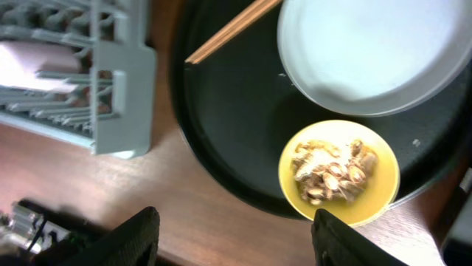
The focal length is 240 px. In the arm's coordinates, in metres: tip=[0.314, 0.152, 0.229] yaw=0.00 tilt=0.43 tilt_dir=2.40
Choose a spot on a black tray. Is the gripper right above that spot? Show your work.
Black tray: pixel (243, 110)
Going straight down, the gripper lands at: (292, 134)
Error right in the picture ~ -0.067 m
Error up in the picture ~ 0.030 m
Picture right, in the arm's axes = (cos(yaw), sin(yaw)) = (cos(0.00), sin(0.00)) = (1.000, 0.000)
Picture up, in the arm's axes = (-sin(yaw), cos(yaw)) = (0.000, 1.000)
Move = error right * picture right + error up * picture up = -0.067 * (1.000, 0.000) + 0.030 * (0.000, 1.000) = (-0.067, 0.030) m
Goal = tip + move = (0.314, 0.152) + (-0.067, 0.030) = (0.247, 0.182) m
Distance to move = sqrt((-0.067)**2 + 0.030**2) = 0.073 m
Lined up (within 0.02 m)? 0.073 >= 0.02, so no
